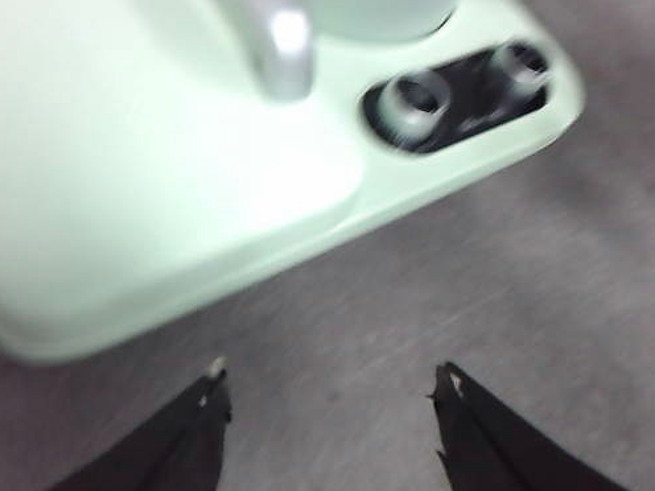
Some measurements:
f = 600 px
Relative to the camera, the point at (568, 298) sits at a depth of 37 centimeters.
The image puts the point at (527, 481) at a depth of 8 centimeters.
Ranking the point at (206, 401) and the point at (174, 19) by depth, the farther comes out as the point at (174, 19).
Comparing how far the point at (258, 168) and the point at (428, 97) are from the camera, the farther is the point at (428, 97).
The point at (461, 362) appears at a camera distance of 33 centimeters.
